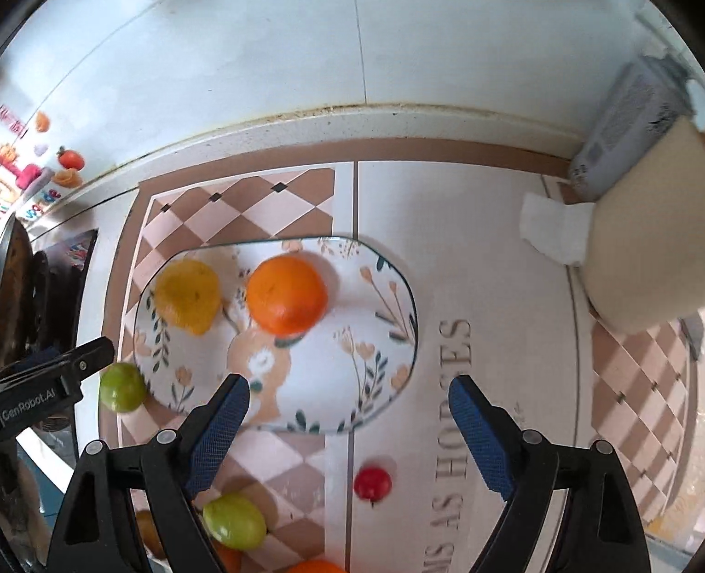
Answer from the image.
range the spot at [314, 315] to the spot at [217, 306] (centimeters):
10.8
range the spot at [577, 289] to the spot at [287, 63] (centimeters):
36.7
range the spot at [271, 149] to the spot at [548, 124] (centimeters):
34.4
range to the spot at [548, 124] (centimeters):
24.3
